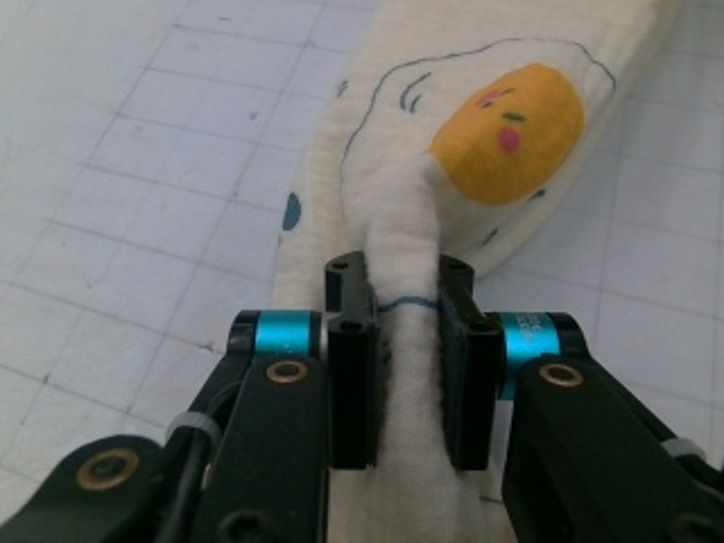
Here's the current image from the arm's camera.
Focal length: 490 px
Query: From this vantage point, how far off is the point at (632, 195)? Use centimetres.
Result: Depth: 12.4 centimetres.
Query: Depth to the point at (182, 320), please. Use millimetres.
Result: It's 119 millimetres away.
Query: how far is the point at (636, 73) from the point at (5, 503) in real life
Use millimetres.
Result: I get 187 millimetres.
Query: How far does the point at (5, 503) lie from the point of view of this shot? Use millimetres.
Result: It's about 105 millimetres away.
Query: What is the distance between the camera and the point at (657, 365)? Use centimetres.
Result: Maybe 10.7 centimetres.
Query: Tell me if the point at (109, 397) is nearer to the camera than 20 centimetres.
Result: Yes.
